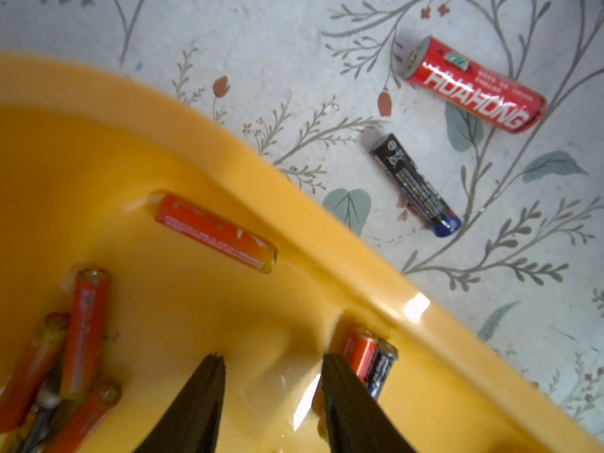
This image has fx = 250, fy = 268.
- point (x=63, y=363) range from camera: 83mm
- further back: point (x=563, y=289) or point (x=450, y=16): point (x=563, y=289)
- depth to point (x=458, y=181): 101mm
- point (x=548, y=269) range from camera: 111mm
- measured depth of point (x=458, y=165): 100mm
- point (x=434, y=203) camera depth: 96mm
